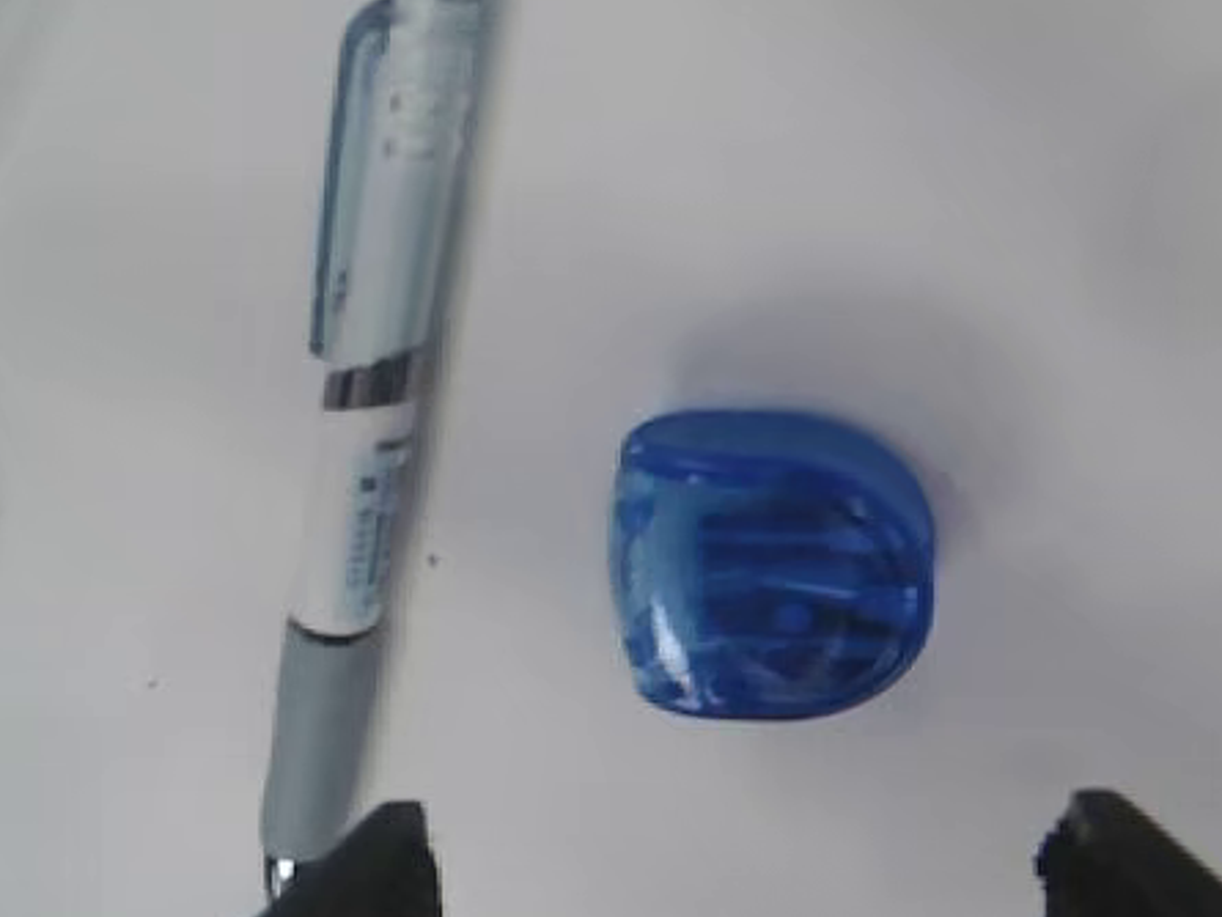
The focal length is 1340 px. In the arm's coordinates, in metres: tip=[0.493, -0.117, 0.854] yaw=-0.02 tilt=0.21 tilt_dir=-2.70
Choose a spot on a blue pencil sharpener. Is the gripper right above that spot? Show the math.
Blue pencil sharpener: pixel (775, 536)
Spot straight below the gripper: (799, 583)
Offset right in the picture ≈ -0.003 m
Offset up in the picture ≈ 0.005 m
Picture right, in the arm's axes = (cos(yaw), sin(yaw)) = (cos(-0.02), sin(-0.02)) = (1.000, -0.020)
Picture up, in the arm's axes = (-sin(yaw), cos(yaw)) = (0.020, 1.000)
Move = offset right × picture right + offset up × picture up = -0.003 × (1.000, -0.020) + 0.005 × (0.020, 1.000) = (-0.003, 0.005) m
Goal = tip + move = (0.493, -0.117) + (-0.003, 0.005) = (0.490, -0.112) m
Length of the move = √((-0.003)² + 0.005²) = 0.006 m
Lined up (within 0.02 m)? 0.006 < 0.02, so yes
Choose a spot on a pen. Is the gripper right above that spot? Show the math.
Pen: pixel (407, 61)
Spot straight below the gripper: (799, 583)
Offset right in the picture ≈ -0.047 m
Offset up in the picture ≈ 0.054 m
Picture right, in the arm's axes = (cos(yaw), sin(yaw)) = (cos(-0.02), sin(-0.02)) = (1.000, -0.020)
Picture up, in the arm's axes = (-sin(yaw), cos(yaw)) = (0.020, 1.000)
Move = offset right × picture right + offset up × picture up = -0.047 × (1.000, -0.020) + 0.054 × (0.020, 1.000) = (-0.046, 0.055) m
Goal = tip + move = (0.493, -0.117) + (-0.046, 0.055) = (0.447, -0.062) m
Length of the move = √((-0.046)² + 0.055²) = 0.072 m
Lined up (within 0.02 m)? 0.072 ≥ 0.02, so no
